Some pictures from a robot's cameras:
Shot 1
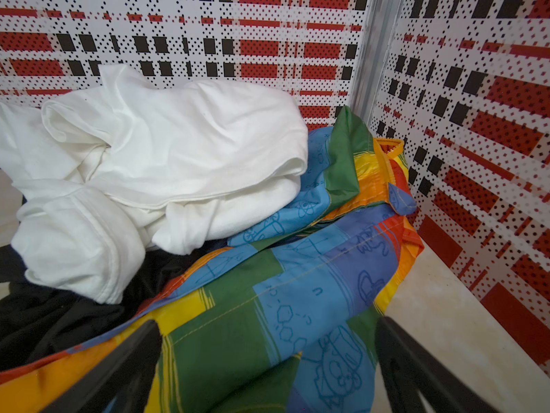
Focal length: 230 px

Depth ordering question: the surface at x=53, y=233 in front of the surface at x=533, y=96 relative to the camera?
yes
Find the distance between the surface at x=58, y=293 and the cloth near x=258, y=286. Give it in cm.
12.8
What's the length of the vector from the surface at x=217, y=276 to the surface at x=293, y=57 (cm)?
40.5
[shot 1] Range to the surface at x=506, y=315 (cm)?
26.3
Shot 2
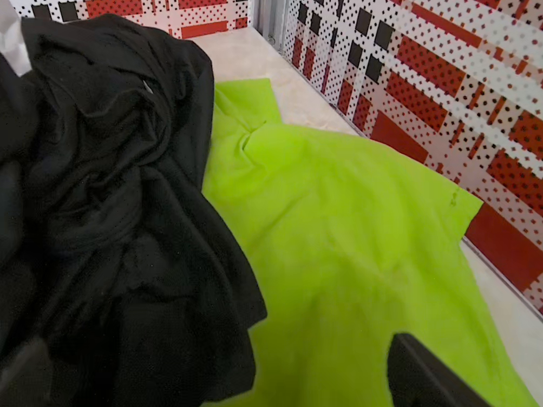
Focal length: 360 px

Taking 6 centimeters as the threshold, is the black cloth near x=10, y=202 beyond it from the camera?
yes
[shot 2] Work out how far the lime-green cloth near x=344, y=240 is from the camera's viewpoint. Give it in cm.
23.1
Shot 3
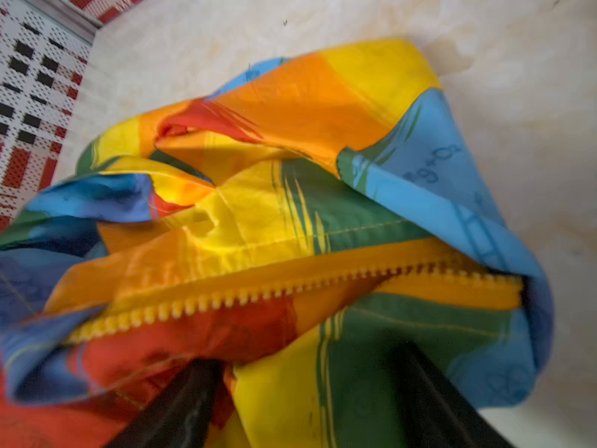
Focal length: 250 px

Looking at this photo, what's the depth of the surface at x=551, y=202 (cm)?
10.8
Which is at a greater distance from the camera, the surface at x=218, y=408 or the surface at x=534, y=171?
surface at x=534, y=171
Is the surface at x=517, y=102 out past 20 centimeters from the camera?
no
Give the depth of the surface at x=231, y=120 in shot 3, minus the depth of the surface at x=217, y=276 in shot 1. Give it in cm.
-2.2
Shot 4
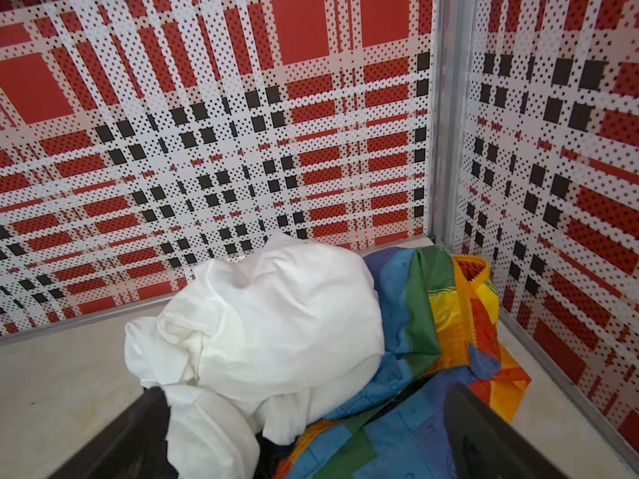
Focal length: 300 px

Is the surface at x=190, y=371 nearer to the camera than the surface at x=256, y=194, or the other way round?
surface at x=190, y=371
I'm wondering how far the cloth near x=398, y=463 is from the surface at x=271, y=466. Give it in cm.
10.1
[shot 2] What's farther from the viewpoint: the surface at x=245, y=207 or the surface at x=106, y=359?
surface at x=245, y=207
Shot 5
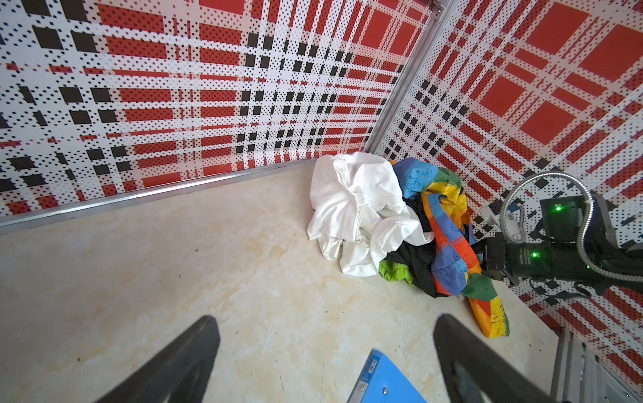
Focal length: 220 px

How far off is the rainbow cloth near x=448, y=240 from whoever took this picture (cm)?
42.5
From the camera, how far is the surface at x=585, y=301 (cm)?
54.0
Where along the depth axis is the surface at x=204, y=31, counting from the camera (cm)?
35.4
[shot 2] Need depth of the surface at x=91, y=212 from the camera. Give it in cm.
14.9
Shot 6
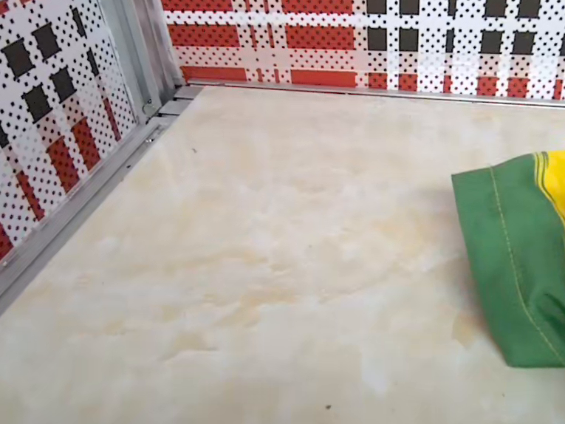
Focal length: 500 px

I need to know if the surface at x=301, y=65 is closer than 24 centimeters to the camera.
no
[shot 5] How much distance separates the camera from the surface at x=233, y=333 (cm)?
33.7
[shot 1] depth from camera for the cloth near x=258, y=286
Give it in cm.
14.5
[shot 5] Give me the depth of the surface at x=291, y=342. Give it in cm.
35.4
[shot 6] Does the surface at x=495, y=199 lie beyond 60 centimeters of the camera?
no
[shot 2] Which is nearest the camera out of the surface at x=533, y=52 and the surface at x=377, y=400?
surface at x=377, y=400
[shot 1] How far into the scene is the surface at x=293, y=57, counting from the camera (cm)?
41.6
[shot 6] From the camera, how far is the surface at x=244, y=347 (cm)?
26.5
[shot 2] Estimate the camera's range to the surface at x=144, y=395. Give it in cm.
14.4
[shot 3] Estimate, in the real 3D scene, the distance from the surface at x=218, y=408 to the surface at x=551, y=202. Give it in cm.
15.7
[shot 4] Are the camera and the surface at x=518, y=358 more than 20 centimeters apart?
yes
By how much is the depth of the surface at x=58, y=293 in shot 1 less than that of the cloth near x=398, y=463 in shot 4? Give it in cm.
7.4
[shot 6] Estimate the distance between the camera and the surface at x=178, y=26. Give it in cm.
51.6
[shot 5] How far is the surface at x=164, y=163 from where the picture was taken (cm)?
46.7
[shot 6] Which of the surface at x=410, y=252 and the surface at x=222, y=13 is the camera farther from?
surface at x=222, y=13
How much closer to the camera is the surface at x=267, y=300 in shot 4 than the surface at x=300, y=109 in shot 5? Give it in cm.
31.2
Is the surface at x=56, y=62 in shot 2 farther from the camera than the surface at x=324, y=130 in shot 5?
no
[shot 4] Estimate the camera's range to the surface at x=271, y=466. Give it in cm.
24.3
